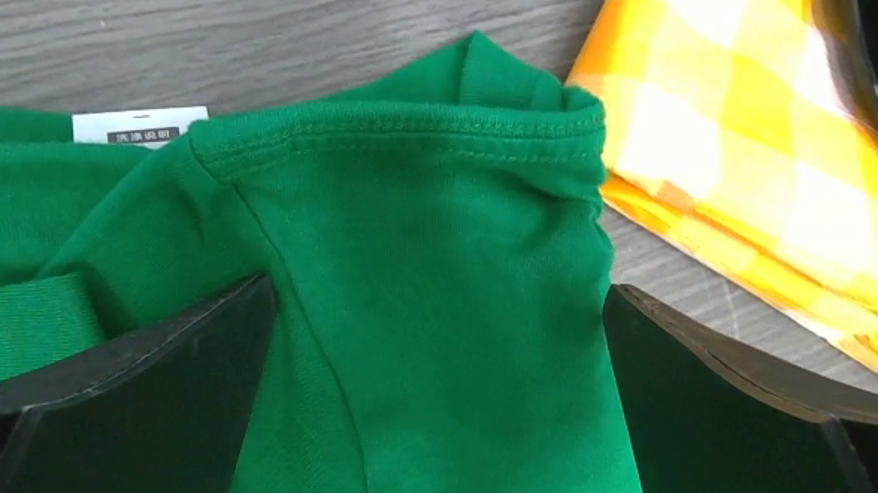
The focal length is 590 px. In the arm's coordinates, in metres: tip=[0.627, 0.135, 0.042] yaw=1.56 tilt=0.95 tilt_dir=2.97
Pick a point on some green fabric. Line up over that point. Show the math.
Green fabric: pixel (438, 438)
Spot straight below the gripper: (433, 294)
Error right in the image ≈ 0.002 m
Error up in the image ≈ -0.038 m
Image right, in the arm's axes = (cos(yaw), sin(yaw)) = (cos(1.56), sin(1.56)) = (0.011, 1.000)
Image up, in the arm's axes = (-sin(yaw), cos(yaw)) = (-1.000, 0.011)
Move = error right * image right + error up * image up = 0.002 * (0.011, 1.000) + (-0.038) * (-1.000, 0.011) = (0.038, 0.002) m
Target = tip + move = (0.627, 0.135) + (0.038, 0.002) = (0.665, 0.137) m
Distance to move = sqrt(0.038^2 + 0.002^2) = 0.038 m
Lined up to begin with (within 0.02 m)? 0.038 >= 0.02, so no
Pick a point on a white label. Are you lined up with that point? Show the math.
White label: pixel (153, 127)
Spot straight below the gripper: (433, 294)
Error right in the image ≈ -0.071 m
Error up in the image ≈ 0.041 m
Image right, in the arm's axes = (cos(yaw), sin(yaw)) = (cos(1.56), sin(1.56)) = (0.011, 1.000)
Image up, in the arm's axes = (-sin(yaw), cos(yaw)) = (-1.000, 0.011)
Move = error right * image right + error up * image up = -0.071 * (0.011, 1.000) + 0.041 * (-1.000, 0.011) = (-0.042, -0.071) m
Target = tip + move = (0.627, 0.135) + (-0.042, -0.071) = (0.585, 0.064) m
Distance to move = sqrt((-0.042)^2 + (-0.071)^2) = 0.082 m
Lined up (within 0.02 m)? 0.082 >= 0.02, so no
